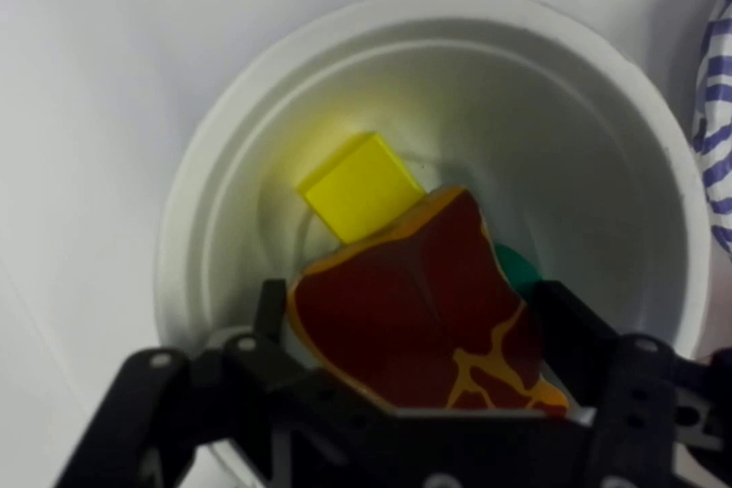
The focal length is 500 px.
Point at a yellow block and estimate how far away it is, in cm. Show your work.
Position in the image: (361, 188)
Edges: (322, 219), (399, 159)
Size in pixels = √((399 - 322)² + (219 - 159)²) = 98 px
Real size ≈ 3.3 cm
Depth = focal length × real size / size in pixels = 500 × 3.3 / 98 = 16.8 cm
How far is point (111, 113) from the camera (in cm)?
18.1
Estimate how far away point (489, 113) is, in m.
0.16
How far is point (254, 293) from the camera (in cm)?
16.5
